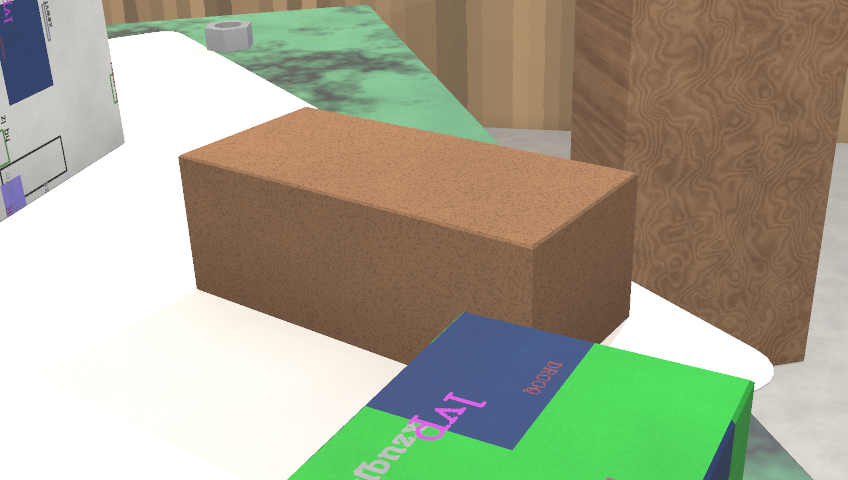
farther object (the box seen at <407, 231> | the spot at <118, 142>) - the spot at <118, 142>
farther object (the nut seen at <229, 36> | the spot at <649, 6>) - the spot at <649, 6>
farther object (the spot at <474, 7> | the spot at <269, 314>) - the spot at <474, 7>
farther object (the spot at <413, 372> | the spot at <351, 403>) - the spot at <351, 403>
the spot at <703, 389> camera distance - 19 centimetres
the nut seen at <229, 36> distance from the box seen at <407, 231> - 48 centimetres
